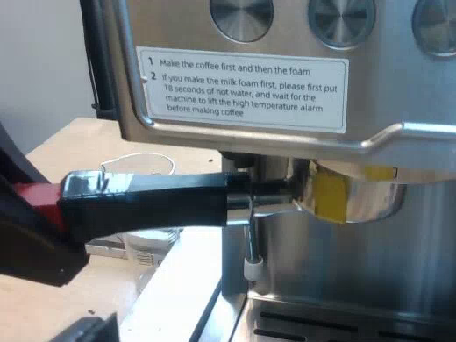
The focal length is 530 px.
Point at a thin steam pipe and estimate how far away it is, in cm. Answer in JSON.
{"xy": [252, 237], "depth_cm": 34.3}
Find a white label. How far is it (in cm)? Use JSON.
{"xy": [241, 88], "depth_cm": 17.7}
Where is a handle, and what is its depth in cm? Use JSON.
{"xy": [158, 200], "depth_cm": 24.5}
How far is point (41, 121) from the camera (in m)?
1.48
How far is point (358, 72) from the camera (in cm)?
16.7
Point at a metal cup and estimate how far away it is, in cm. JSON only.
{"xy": [368, 200], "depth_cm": 24.0}
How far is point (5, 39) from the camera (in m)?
1.36
